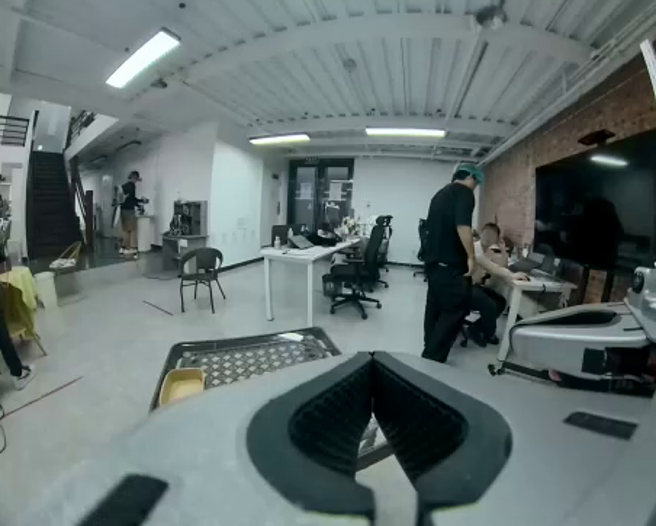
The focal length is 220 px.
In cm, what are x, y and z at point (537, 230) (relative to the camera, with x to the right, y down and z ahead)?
(163.0, -23.2, 123.1)

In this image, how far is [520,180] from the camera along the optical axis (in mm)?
2239

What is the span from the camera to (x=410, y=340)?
1992 millimetres

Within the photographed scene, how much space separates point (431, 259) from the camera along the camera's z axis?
1.39 metres

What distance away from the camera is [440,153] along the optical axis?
3946 mm

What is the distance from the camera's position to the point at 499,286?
254.4 cm

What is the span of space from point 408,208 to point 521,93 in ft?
10.62

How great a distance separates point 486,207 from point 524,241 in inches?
70.50

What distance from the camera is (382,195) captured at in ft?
15.72

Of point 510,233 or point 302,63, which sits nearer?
point 302,63

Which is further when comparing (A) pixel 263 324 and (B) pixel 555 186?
(A) pixel 263 324

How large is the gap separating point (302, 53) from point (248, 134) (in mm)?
2596

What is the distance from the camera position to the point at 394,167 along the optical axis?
4.60 meters

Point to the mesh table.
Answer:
[240, 353]

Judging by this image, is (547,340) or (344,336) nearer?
(547,340)

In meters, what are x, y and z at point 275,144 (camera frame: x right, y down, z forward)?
(-1.250, -2.599, 4.504)

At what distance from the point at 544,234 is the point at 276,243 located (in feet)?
8.03

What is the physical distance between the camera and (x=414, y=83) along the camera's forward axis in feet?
6.75
